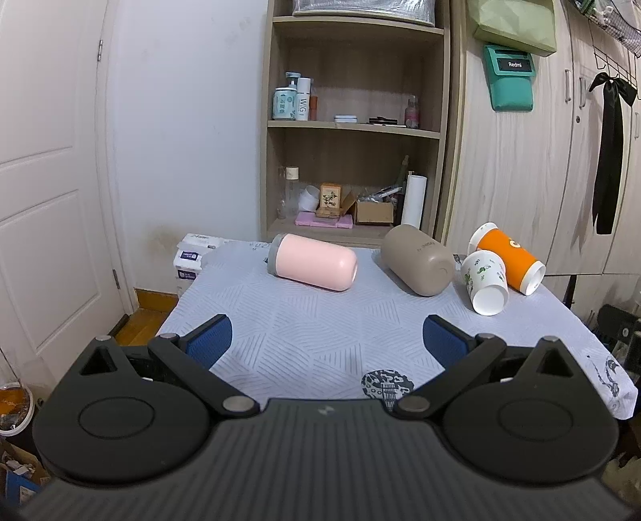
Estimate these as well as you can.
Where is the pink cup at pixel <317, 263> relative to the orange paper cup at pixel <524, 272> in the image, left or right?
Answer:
left
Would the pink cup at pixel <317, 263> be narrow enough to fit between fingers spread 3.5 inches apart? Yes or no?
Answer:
yes
